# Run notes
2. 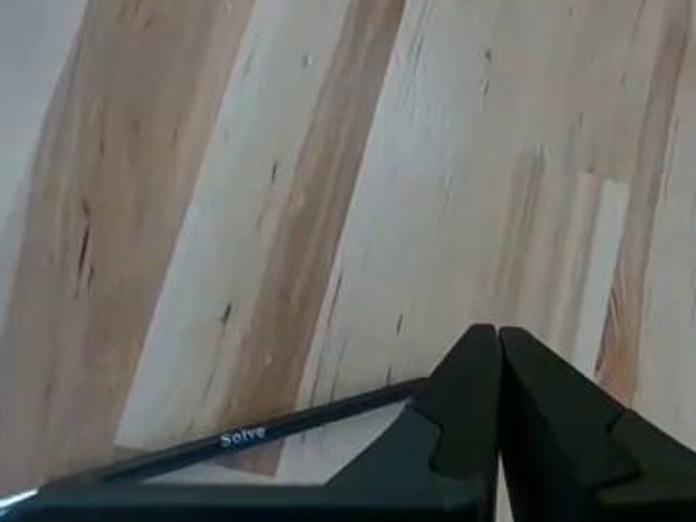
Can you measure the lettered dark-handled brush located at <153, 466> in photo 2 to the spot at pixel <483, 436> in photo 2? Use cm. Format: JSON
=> {"value_cm": 13.5}
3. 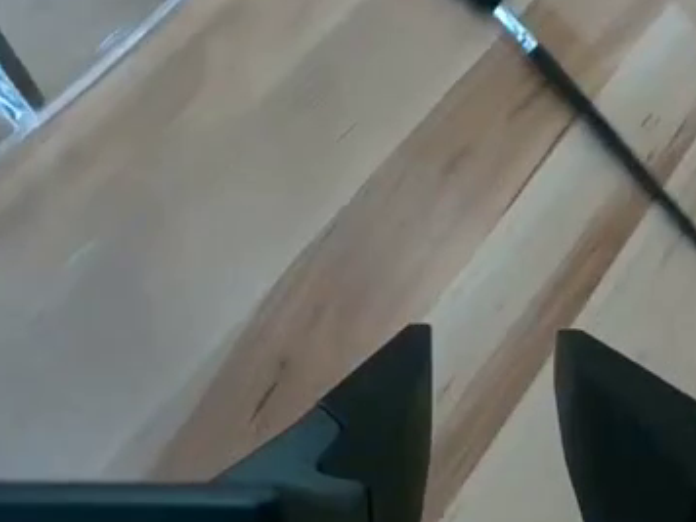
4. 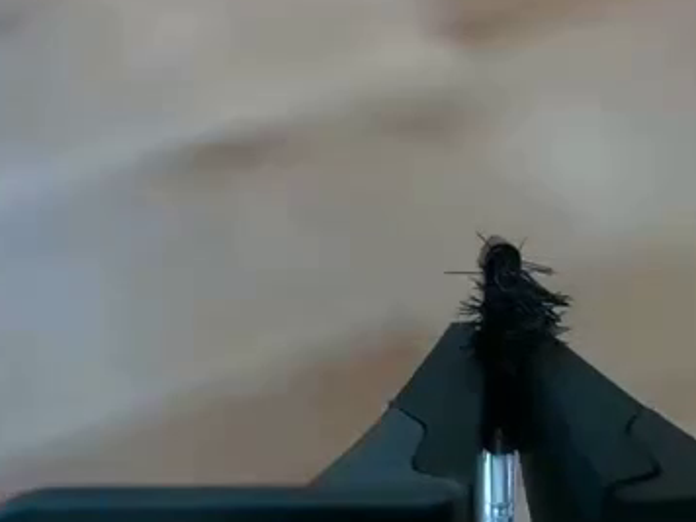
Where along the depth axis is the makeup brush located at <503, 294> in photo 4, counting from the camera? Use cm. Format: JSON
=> {"value_cm": 9.5}
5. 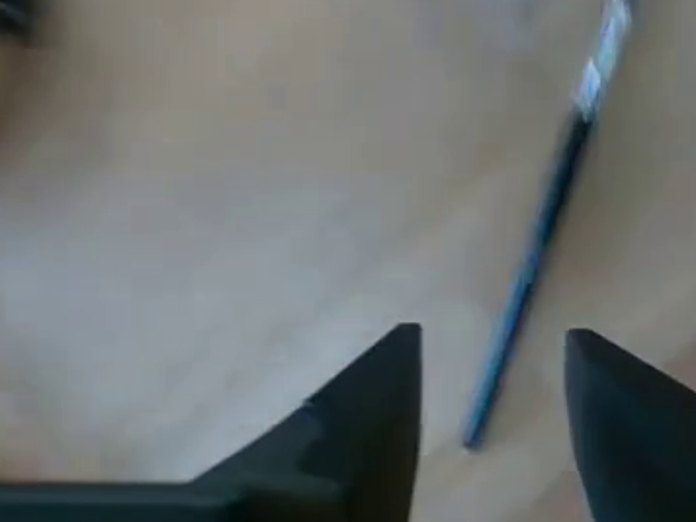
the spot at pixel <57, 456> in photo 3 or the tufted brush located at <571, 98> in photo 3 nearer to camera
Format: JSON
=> {"value": "spot at pixel <57, 456> in photo 3"}
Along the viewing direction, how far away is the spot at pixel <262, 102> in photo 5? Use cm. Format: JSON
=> {"value_cm": 19.0}
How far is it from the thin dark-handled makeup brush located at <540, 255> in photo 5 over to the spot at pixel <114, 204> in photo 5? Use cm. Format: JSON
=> {"value_cm": 13.1}
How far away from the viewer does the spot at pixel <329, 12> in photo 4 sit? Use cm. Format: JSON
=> {"value_cm": 10.9}
